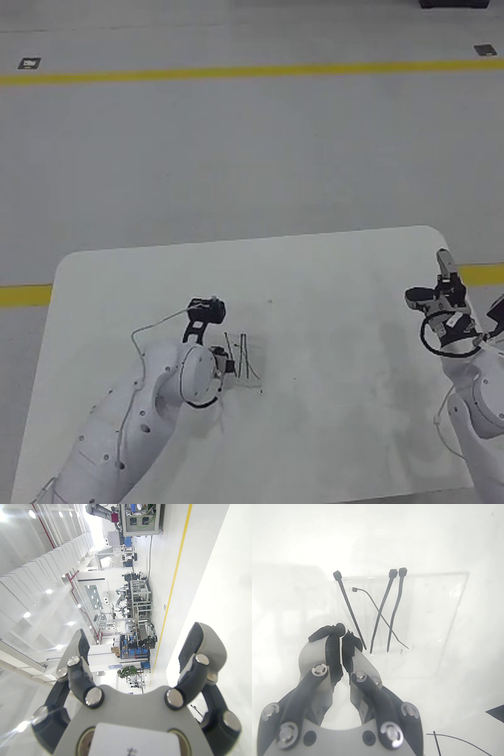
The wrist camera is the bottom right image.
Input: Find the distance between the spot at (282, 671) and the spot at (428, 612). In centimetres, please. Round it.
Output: Approx. 20 centimeters
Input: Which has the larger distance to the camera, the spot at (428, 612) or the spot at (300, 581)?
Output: The spot at (428, 612)
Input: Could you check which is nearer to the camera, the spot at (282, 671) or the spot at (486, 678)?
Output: The spot at (282, 671)
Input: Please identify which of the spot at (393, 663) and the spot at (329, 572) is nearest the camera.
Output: The spot at (329, 572)
